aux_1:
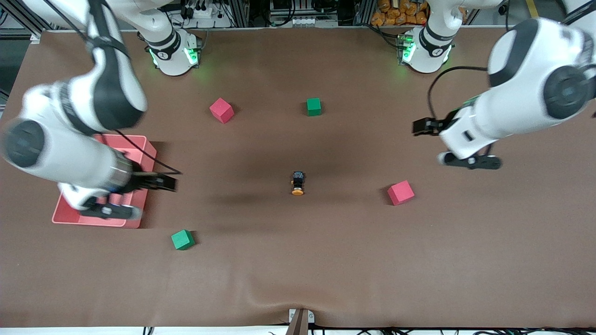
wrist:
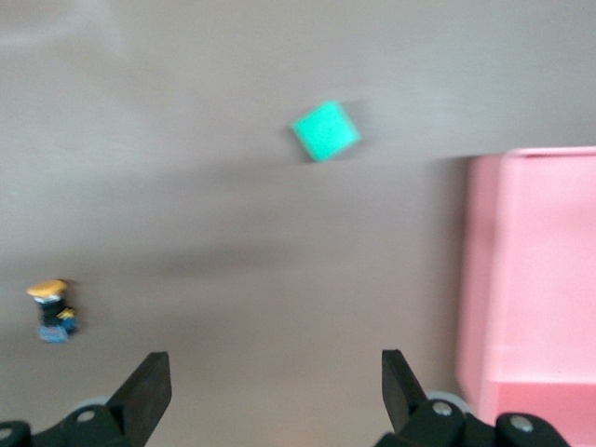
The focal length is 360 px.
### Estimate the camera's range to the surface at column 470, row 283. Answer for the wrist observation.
44.9 centimetres

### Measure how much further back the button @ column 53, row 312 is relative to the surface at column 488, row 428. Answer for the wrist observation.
37.8 centimetres

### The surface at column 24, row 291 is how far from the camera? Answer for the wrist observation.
50.6 centimetres

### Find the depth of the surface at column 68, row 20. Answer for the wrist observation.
41.9 centimetres

